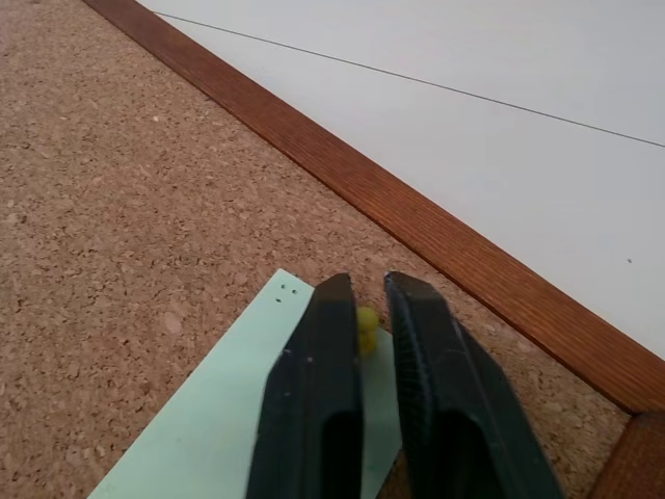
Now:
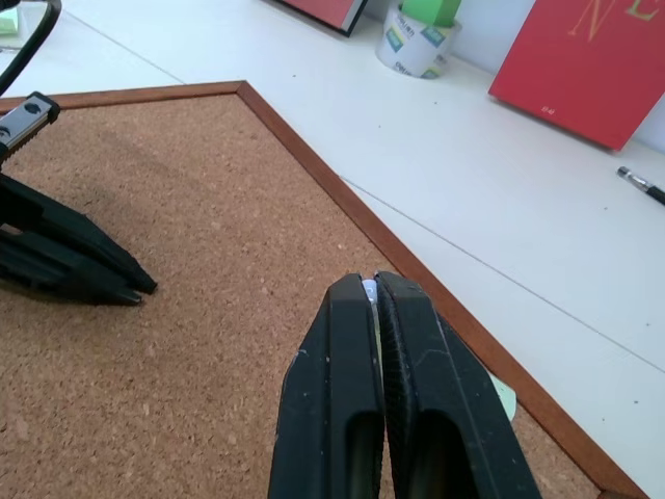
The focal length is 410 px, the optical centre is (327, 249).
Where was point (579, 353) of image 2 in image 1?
[579, 184]
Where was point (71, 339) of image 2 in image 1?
out of view
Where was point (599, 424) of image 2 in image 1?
[622, 290]
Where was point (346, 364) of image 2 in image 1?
on the gripper
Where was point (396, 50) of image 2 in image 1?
out of view
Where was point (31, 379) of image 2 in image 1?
out of view
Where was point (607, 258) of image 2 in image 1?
[615, 32]
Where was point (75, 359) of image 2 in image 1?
out of view
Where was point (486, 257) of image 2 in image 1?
[415, 77]
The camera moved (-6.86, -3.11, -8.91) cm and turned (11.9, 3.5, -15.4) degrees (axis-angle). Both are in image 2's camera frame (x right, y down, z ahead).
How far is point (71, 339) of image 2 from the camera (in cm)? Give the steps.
In image 1: out of view, so can't triangulate
Estimated depth ≈ 16.7 cm
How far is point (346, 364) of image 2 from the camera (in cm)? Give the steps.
In image 1: it moves with the camera, so can't triangulate
Estimated depth ≈ 6.4 cm
